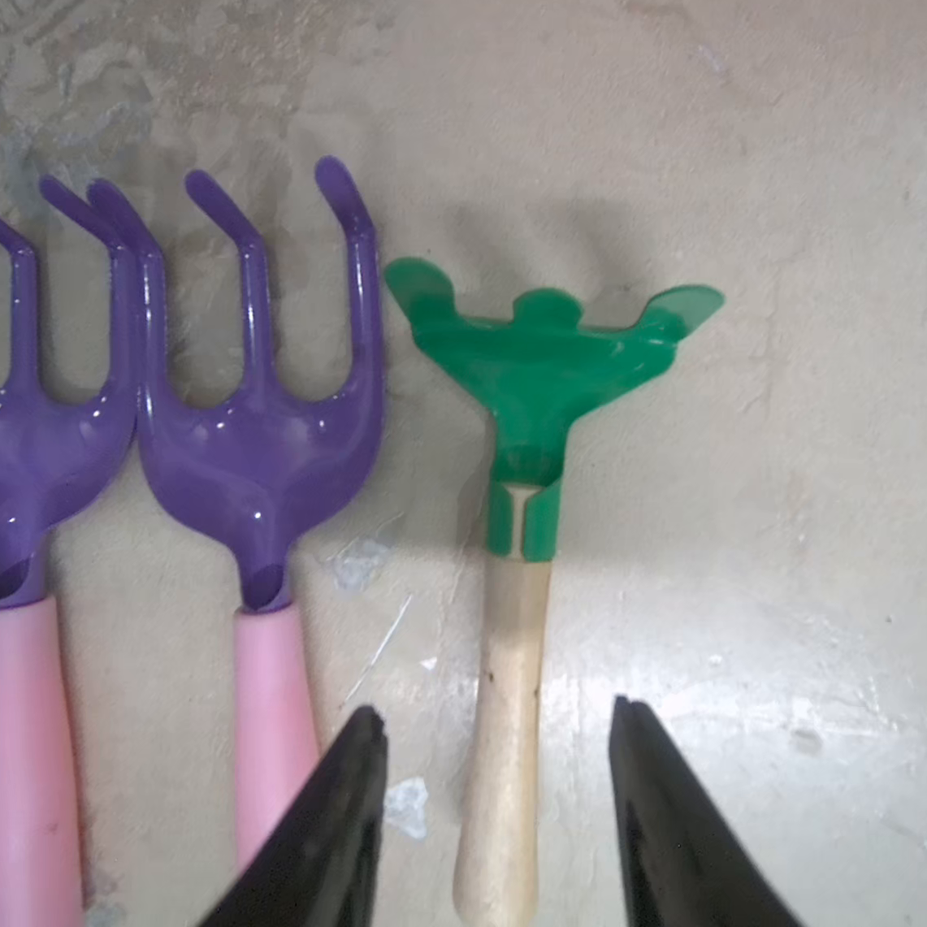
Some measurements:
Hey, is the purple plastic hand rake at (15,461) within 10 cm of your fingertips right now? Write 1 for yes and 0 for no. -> 0
